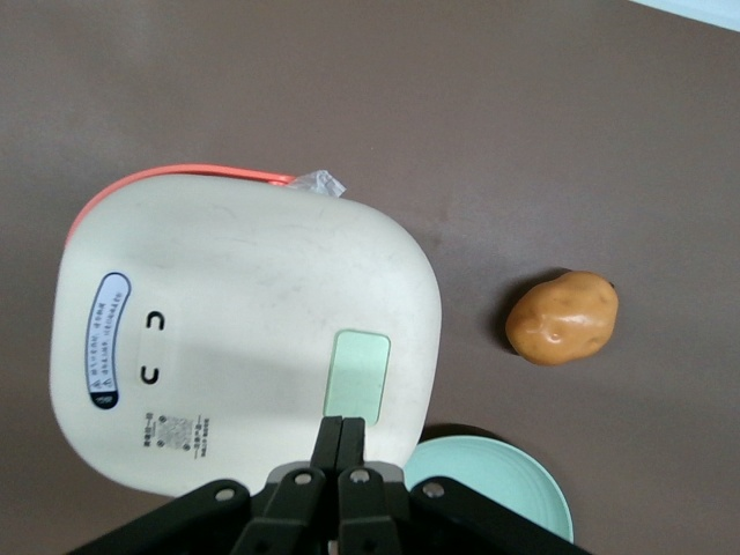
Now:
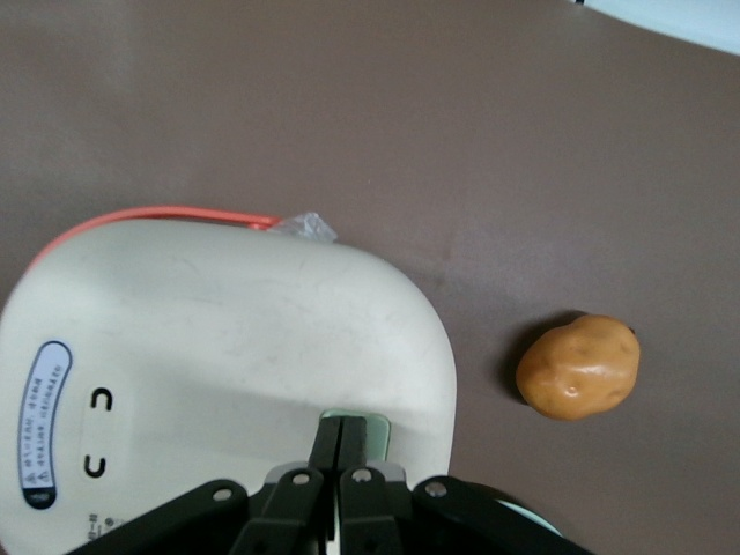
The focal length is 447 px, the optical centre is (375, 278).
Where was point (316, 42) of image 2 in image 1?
[323, 16]
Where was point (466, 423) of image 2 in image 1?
[460, 370]
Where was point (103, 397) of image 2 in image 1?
[156, 319]
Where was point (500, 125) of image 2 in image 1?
[494, 96]
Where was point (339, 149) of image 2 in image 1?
[345, 118]
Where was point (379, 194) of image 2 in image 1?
[382, 160]
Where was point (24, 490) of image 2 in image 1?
[92, 394]
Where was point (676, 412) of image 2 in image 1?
[650, 361]
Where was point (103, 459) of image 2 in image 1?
[156, 369]
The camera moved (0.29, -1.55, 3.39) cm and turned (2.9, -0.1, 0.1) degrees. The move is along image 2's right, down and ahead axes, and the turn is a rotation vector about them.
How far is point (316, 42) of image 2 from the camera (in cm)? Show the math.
Match in image 1: (323, 16)
Lens distortion: small
With the camera's turn undone = (323, 16) rotated by (-2.9, 0.1, -0.1) degrees = (325, 46)
Shift in x = 325 - 316 = 9 px, too small to triangulate
Estimated depth ≈ 34.4 cm
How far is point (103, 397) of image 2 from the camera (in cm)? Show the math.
Match in image 1: (156, 319)
Lens distortion: small
With the camera's turn undone = (156, 319) rotated by (-2.9, 0.1, -0.1) degrees = (156, 342)
Shift in y = 342 - 397 = -55 px
Pixels from centre = 342 - 278 = 64 px
Depth = (focal length × move down - pixels from centre × move ahead) / shift = (447 × (-1.55) - 64 × 3.39) / (-55) = (-692.85 - 216.96) / (-55) = -909.81 / (-55) = 16.5 cm
